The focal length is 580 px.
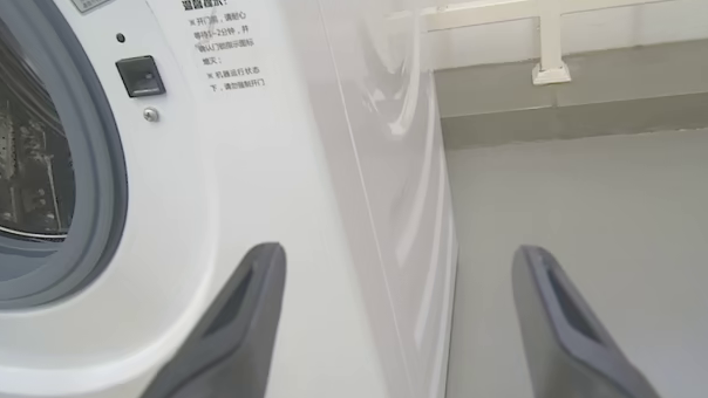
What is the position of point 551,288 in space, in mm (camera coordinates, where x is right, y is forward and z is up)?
(32, 93, -15)

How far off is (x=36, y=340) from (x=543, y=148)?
2.655 feet

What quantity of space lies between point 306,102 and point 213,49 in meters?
0.049

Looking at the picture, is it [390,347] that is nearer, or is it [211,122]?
[211,122]

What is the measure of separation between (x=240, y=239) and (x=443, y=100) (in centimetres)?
79.4

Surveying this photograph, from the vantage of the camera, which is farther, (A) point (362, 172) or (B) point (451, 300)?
(B) point (451, 300)

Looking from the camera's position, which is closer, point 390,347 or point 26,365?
point 390,347

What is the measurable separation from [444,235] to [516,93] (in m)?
0.464

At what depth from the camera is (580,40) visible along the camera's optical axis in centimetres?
110.2

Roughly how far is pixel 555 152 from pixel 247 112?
79.7cm

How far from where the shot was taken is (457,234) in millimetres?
854

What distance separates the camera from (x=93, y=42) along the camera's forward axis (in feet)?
0.980

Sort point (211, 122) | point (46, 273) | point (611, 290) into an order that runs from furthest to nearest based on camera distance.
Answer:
point (611, 290) → point (46, 273) → point (211, 122)

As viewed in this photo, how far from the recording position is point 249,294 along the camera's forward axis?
90 mm

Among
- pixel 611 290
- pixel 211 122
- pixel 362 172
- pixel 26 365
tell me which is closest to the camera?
pixel 211 122

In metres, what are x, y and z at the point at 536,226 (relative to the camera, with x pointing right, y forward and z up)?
(0.263, 0.830, -0.042)

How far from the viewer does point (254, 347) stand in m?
0.085

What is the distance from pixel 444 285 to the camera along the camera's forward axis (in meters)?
0.654

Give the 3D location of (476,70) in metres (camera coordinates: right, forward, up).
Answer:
(0.244, 1.137, 0.255)

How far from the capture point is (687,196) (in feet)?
2.682

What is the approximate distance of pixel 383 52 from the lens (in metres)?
0.411

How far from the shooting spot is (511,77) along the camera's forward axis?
1.084m

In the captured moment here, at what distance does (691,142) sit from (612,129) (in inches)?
4.87
